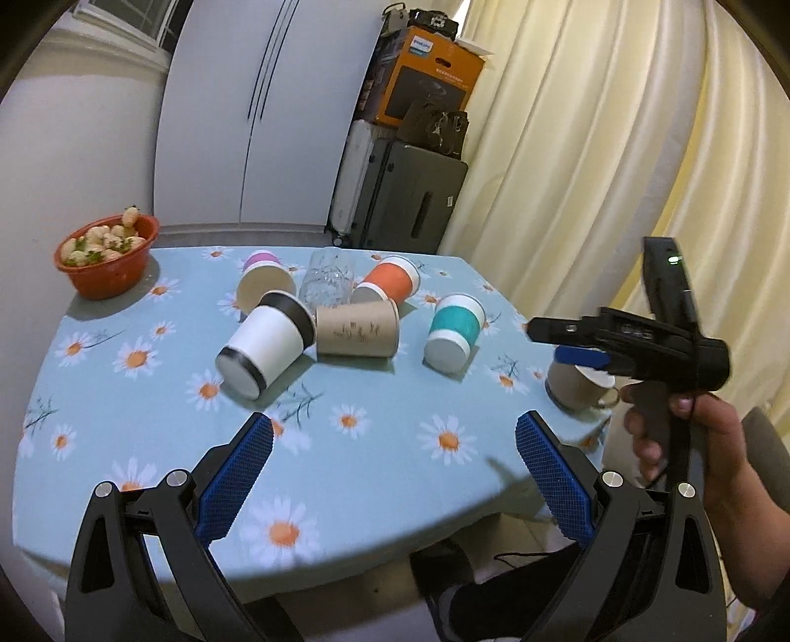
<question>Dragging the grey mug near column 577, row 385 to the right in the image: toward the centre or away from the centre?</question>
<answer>away from the centre</answer>
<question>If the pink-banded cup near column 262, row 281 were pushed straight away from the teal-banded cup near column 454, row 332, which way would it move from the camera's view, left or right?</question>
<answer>left</answer>
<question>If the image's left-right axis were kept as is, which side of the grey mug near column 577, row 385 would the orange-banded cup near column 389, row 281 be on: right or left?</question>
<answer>left</answer>
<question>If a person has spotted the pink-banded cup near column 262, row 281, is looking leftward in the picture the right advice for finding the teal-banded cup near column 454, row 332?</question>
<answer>no</answer>
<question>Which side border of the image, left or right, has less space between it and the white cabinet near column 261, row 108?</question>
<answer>left</answer>
